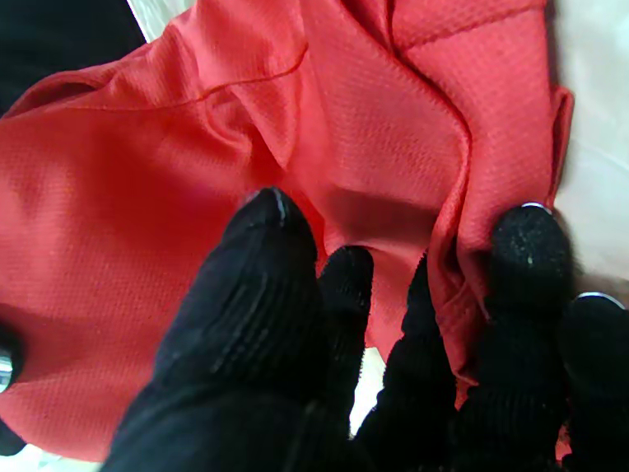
The range from the camera to the spot at pixel (404, 84) is 10.7 cm.
Seen from the camera, the spot at pixel (157, 264) lies at a depth of 16.8 cm.
The z-distance from the camera to the spot at pixel (13, 432) is 17.7 cm.
Of the spot at pixel (558, 13) and the spot at pixel (133, 103), the more distant from the viewpoint is the spot at pixel (133, 103).
When the spot at pixel (552, 294) and the spot at pixel (67, 268) are compared by distance to the camera, the closer is the spot at pixel (552, 294).
